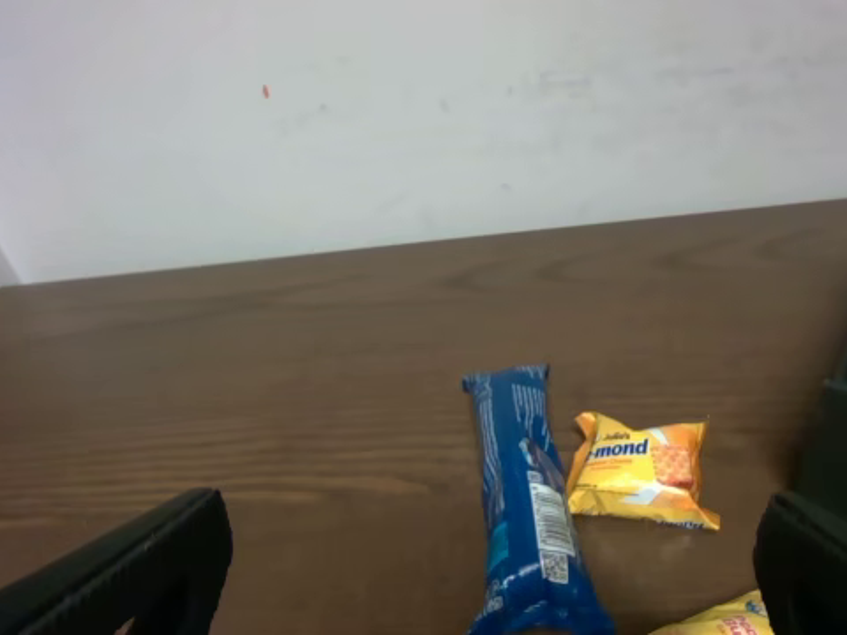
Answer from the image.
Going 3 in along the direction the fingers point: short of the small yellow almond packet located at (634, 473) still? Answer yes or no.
yes
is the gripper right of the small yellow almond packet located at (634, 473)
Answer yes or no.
no
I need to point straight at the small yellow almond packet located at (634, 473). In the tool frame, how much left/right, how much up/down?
right: 2.8 in and down: 4.6 in
